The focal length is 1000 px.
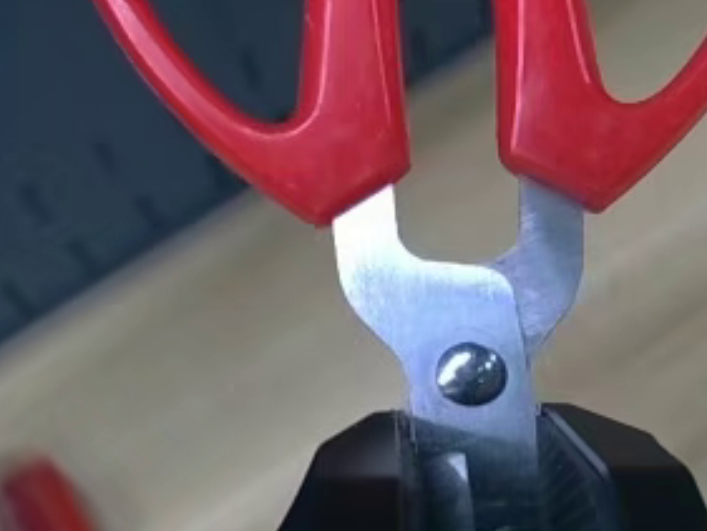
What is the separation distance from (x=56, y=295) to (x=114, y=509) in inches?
3.32

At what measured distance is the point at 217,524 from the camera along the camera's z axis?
0.250 meters

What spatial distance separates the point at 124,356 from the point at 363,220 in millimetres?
218

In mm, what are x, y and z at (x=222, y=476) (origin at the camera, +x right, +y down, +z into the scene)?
(-34, 56, 259)

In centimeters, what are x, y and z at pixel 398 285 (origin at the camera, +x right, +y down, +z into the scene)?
(0.4, 0.2, 9.4)

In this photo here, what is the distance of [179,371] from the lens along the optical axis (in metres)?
0.287

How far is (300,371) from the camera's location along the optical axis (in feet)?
0.887

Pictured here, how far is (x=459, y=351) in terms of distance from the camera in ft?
0.306

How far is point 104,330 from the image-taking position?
310 millimetres

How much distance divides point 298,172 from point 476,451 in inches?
1.22

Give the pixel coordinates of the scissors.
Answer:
[353, 18]

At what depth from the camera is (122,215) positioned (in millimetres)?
312

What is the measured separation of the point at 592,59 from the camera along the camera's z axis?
0.302 feet

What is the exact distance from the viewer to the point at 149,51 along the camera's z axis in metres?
0.096
